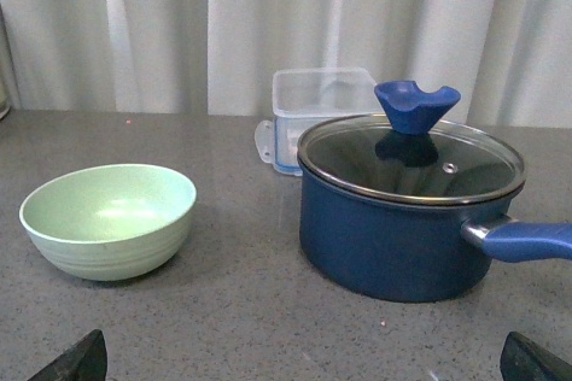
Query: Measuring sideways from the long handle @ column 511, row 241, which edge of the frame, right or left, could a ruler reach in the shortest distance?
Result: Right
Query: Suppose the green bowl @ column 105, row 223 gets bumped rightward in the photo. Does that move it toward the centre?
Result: Yes
